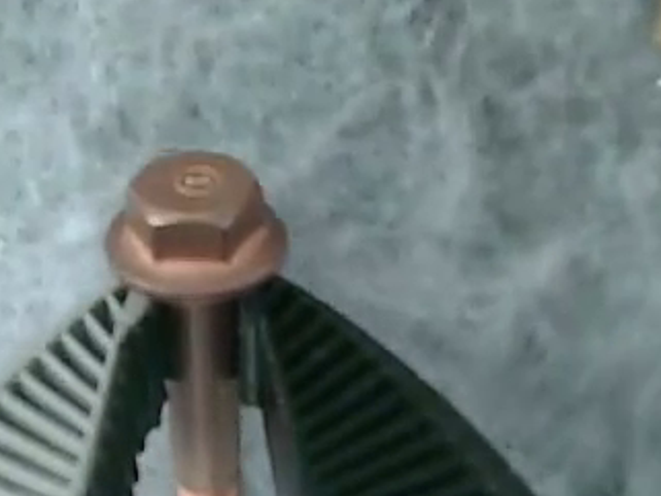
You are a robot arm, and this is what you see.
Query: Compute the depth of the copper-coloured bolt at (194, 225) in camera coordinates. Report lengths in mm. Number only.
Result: 107
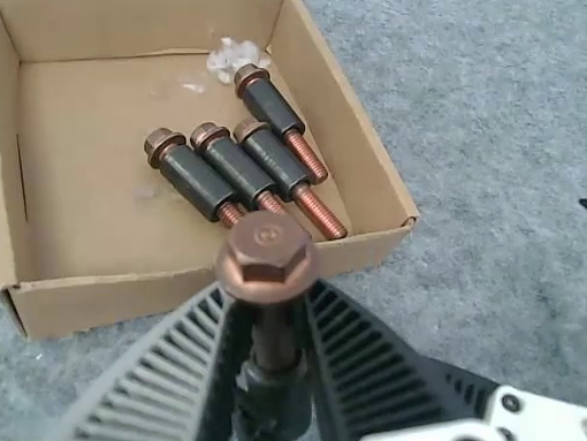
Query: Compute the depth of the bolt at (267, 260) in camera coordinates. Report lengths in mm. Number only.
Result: 109
